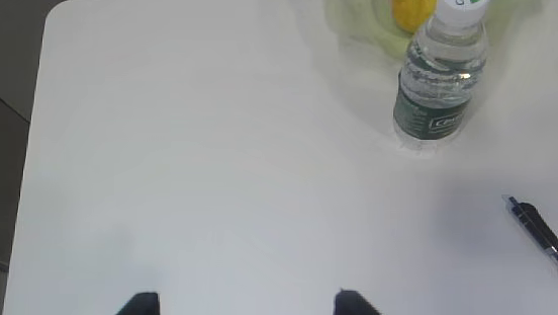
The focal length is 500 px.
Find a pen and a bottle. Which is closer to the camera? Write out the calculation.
Pen: pixel (525, 212), depth ≈ 42.5 cm
Bottle: pixel (442, 70), depth ≈ 36.6 cm
Comparison: 36.6 < 42.5
Closer to the camera: bottle
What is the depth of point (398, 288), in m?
0.431
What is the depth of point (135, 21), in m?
0.607
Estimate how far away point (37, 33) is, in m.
1.252
